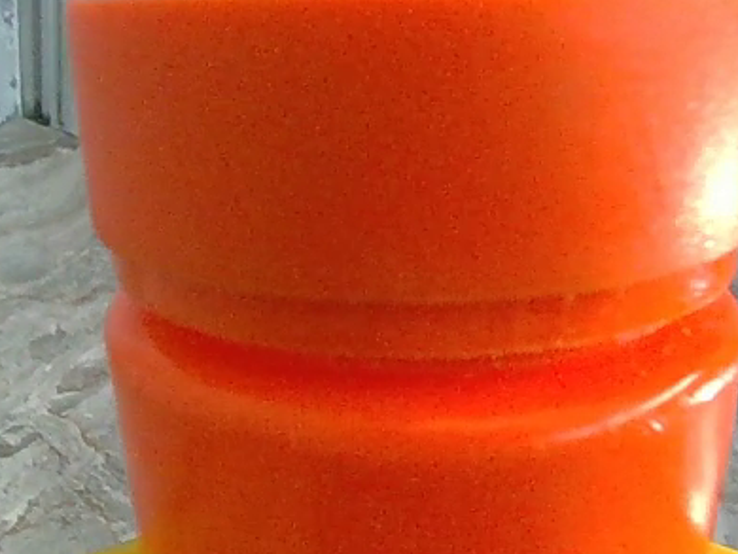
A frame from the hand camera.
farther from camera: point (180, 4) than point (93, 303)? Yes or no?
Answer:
no
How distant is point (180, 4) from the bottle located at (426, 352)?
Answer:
around 0.9 inches
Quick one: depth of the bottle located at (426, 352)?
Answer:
around 1.7 inches
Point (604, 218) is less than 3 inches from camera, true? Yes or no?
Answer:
yes
